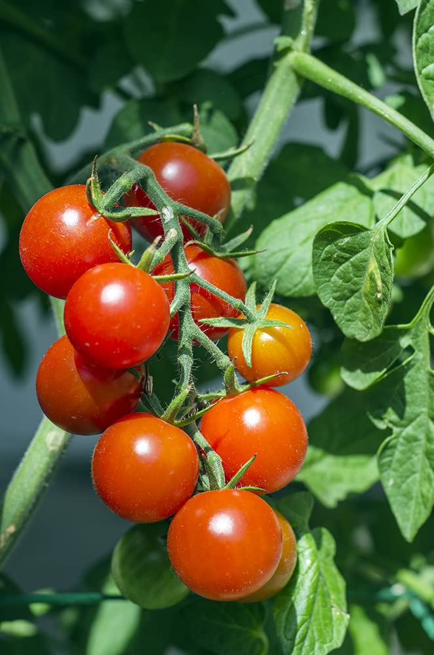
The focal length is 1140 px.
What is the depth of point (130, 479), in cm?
27.8
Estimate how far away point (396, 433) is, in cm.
33.9
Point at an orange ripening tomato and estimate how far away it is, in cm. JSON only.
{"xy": [274, 348], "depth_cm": 29.7}
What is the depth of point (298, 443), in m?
0.297
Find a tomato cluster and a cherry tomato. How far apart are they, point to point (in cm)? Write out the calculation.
Tomato cluster: at (118, 372), depth: about 28.5 cm
Cherry tomato: at (225, 544), depth: about 27.4 cm
Difference in the image plane: about 4.9 cm
Depth difference = 28.5 - 27.4 = 1.1 cm
Straight-line distance = sqrt(difference in the image plane^2 + depth difference^2) = sqrt(4.9^2 + 1.1^2) = 5.0 cm
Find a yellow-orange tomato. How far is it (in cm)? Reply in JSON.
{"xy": [282, 565], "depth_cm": 30.6}
